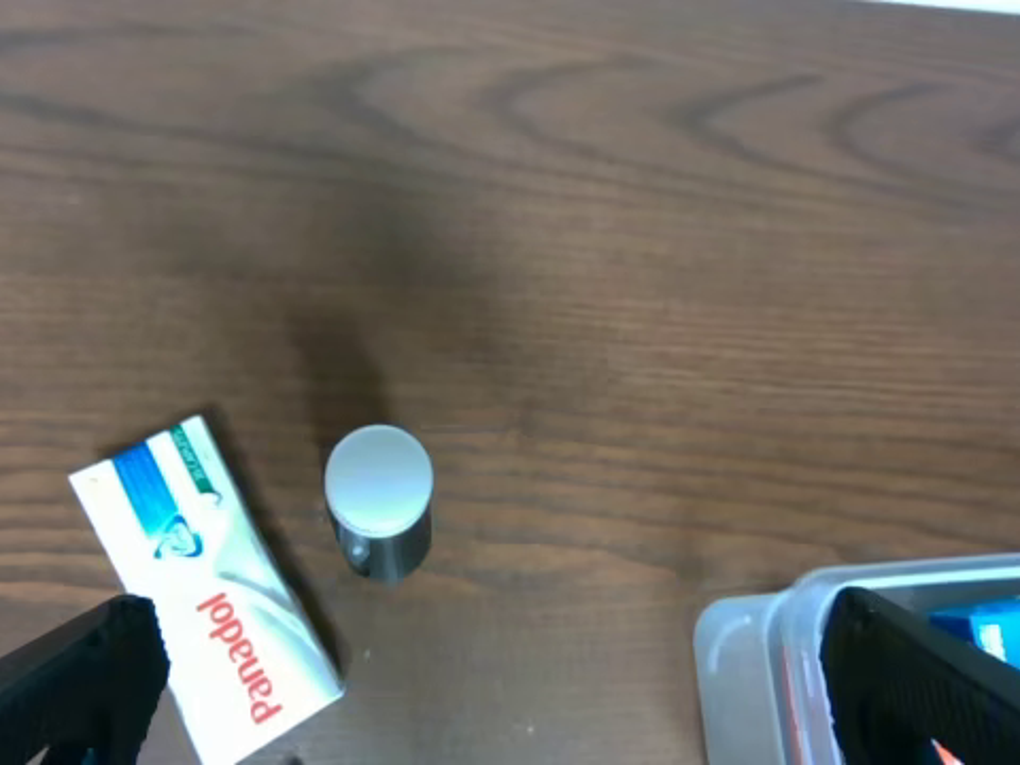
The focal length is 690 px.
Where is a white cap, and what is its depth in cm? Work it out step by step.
Pixel: (379, 468)
Endpoints: (379, 426), (379, 536)
Span in pixels = 536 - 426 = 110 px
Real span ≈ 3.0 cm
Distance from the camera = focal length * real span / span in pixels = 690 * 3.0 / 110 = 18.8 cm
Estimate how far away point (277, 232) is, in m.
0.325
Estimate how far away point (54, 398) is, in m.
0.287
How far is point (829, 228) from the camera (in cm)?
37.5
